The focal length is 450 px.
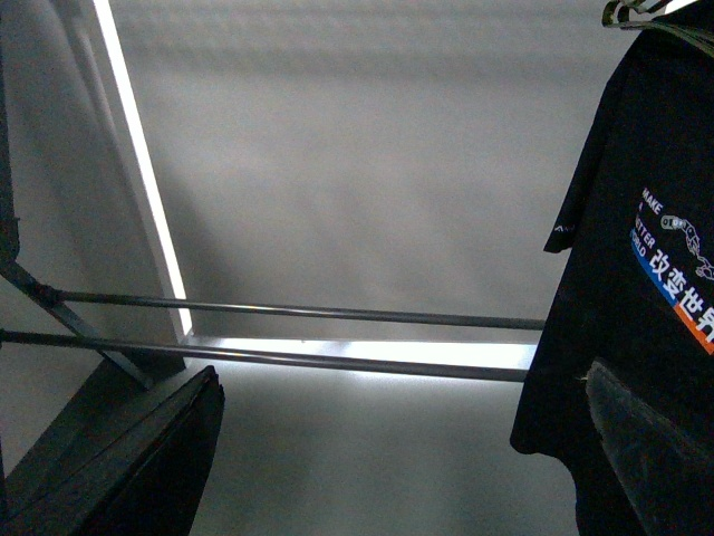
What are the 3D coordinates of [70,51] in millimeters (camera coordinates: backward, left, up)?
(-1271, 828, 641)

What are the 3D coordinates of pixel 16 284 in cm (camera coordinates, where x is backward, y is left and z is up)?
(-118.9, 92.3, -2.8)

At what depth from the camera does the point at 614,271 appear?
631mm

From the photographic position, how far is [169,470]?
0.252ft

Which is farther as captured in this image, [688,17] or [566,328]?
[566,328]

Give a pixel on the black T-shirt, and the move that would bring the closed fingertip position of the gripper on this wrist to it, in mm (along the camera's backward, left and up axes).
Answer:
(625, 336), offset (-508, -362, -64)

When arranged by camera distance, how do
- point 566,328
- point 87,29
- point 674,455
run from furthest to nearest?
1. point 87,29
2. point 566,328
3. point 674,455

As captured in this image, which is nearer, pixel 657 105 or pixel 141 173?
pixel 657 105

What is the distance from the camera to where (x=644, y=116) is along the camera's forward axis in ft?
1.799

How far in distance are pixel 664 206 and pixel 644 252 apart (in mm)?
67

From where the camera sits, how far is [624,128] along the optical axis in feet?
1.879

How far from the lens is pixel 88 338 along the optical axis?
1.096m

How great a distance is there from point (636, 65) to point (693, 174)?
0.568ft

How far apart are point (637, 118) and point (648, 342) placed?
0.283 m

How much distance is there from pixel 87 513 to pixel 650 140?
652 millimetres

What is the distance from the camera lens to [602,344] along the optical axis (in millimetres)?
675

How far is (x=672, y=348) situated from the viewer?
1.699 ft

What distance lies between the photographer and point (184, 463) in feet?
0.268
